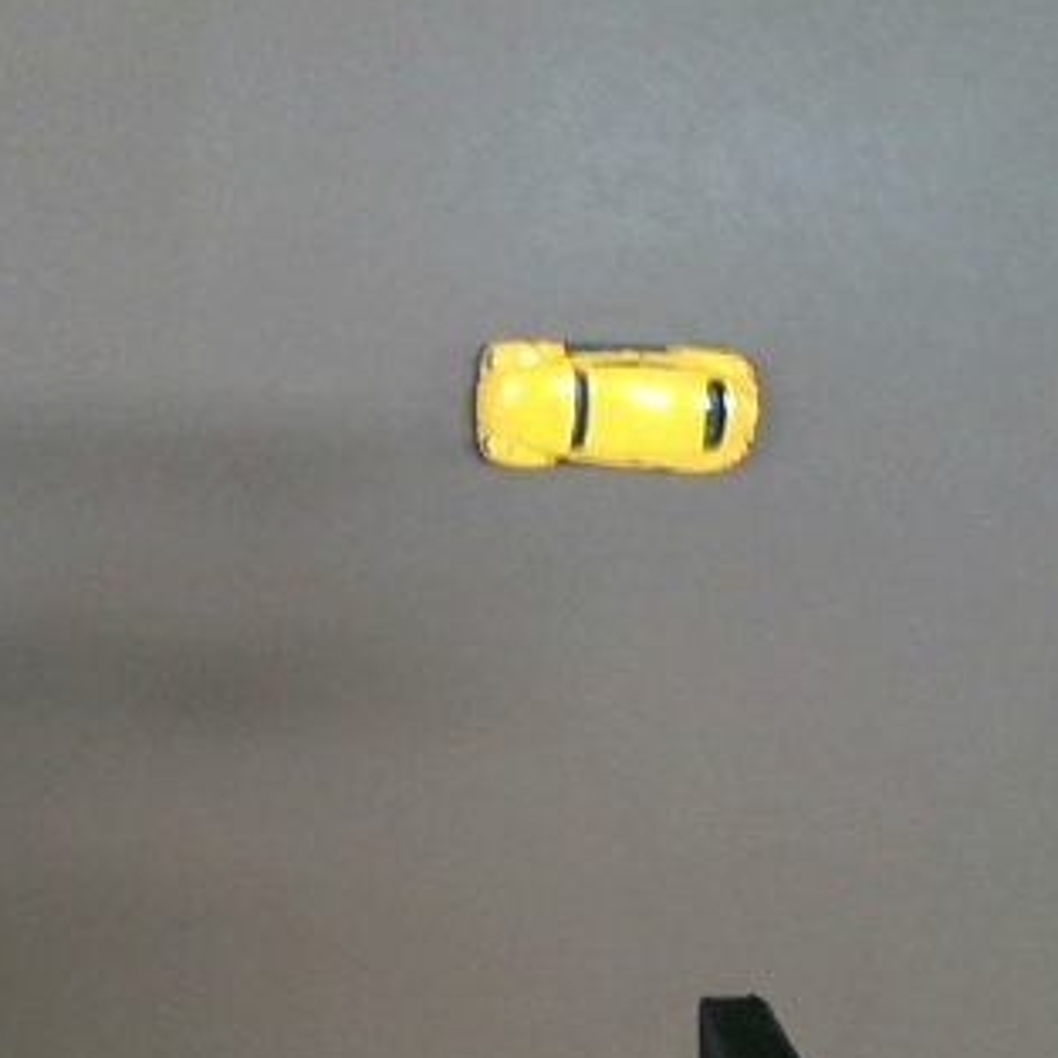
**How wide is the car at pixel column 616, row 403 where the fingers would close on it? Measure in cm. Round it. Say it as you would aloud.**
Four centimetres

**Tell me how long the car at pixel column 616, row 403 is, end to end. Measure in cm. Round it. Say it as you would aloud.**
Ten centimetres

